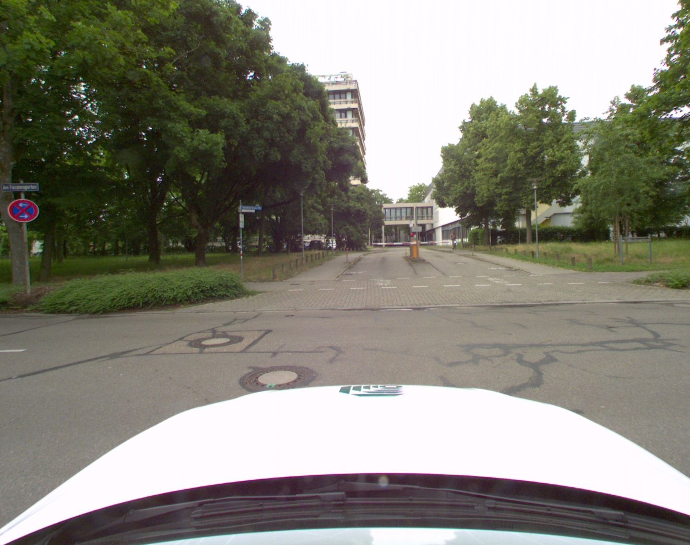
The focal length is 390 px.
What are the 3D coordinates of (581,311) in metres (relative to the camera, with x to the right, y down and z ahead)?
(4.97, 0.79, 7.93)

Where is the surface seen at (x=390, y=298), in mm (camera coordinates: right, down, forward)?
(1268, 675, 10459)

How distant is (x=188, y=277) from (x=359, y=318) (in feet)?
18.9

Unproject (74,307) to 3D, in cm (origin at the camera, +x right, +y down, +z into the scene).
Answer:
(-669, 81, 1014)

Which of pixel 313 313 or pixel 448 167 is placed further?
pixel 448 167

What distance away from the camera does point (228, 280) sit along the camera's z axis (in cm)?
1159

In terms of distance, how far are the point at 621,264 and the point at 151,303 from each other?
17229mm

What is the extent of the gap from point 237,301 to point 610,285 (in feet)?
35.8

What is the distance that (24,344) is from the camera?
272 inches

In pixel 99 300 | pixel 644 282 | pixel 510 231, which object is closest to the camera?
pixel 99 300

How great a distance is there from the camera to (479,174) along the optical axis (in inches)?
1091

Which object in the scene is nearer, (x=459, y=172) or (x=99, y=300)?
(x=99, y=300)

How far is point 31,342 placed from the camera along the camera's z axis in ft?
23.3

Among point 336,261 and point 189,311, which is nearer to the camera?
point 189,311

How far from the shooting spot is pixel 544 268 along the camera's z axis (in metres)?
16.1

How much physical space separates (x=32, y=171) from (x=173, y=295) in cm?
997

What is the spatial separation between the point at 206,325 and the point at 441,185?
31.5m

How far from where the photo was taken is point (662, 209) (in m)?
25.4

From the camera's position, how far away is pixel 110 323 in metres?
8.78

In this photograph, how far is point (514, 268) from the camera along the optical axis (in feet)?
55.7

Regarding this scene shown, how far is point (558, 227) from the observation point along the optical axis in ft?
125

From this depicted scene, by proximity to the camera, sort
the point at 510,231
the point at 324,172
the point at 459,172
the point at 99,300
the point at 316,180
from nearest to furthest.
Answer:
the point at 99,300 < the point at 316,180 < the point at 324,172 < the point at 459,172 < the point at 510,231

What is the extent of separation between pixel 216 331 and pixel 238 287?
451 centimetres
